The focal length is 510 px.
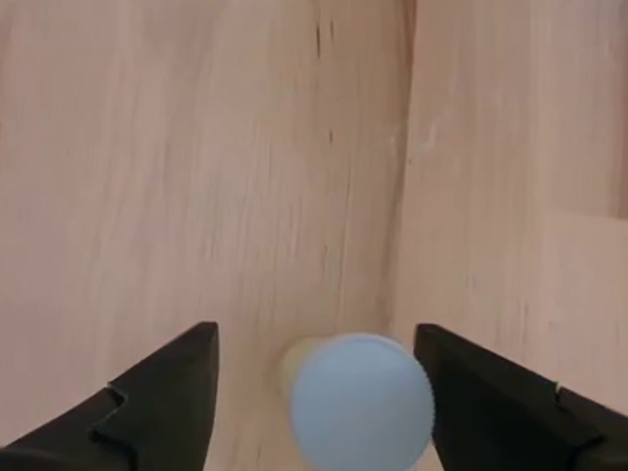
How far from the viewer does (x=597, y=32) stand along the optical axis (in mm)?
180

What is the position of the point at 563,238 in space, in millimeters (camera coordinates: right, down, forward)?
(78, 1, 166)

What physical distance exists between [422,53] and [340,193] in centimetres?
5.4

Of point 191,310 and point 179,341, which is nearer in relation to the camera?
point 179,341

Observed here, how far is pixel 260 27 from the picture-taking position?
0.536 feet

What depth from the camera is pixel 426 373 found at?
98mm

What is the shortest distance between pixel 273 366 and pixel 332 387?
0.063 metres

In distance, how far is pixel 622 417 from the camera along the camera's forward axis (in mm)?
69

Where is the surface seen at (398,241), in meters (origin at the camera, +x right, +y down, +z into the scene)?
(0.025, 0.002, 0.158)

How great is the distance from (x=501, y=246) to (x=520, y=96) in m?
0.050

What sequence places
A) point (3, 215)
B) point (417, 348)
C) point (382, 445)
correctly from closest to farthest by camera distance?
point (382, 445) → point (417, 348) → point (3, 215)

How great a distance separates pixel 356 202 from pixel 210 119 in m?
0.051

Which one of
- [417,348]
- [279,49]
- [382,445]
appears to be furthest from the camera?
[279,49]

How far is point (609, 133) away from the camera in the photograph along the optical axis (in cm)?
17.5

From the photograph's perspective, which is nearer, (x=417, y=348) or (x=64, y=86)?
(x=417, y=348)

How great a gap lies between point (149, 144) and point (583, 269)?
0.140 metres

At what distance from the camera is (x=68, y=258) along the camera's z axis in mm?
142

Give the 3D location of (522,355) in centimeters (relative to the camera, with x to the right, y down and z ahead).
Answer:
(6.3, 3.7, 15.8)

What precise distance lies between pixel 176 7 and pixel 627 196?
0.157 m

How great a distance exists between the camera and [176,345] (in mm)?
90

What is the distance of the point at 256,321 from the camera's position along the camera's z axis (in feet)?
0.483

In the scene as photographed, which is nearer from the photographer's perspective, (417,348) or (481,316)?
(417,348)

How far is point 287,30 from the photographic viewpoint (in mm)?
164
